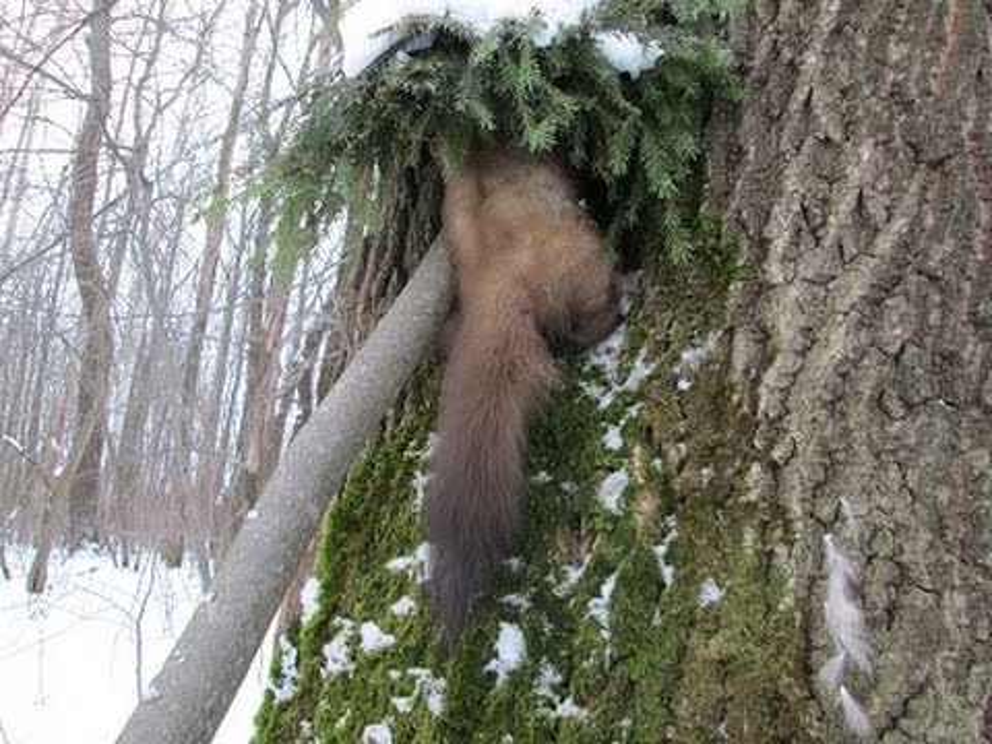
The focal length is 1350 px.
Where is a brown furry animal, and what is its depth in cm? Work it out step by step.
Location: (503, 356)
Opposite edges: (449, 637), (540, 162)
Apparent size = sqrt((540 - 449)**2 + (637 - 162)**2) = 484 px
Real size ~ 38.0 cm
Depth = focal length * real size / apparent size = 1350 * 38.0 / 484 = 106.0 cm
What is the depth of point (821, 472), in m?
0.913
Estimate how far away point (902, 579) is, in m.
0.880
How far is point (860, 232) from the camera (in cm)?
95.2
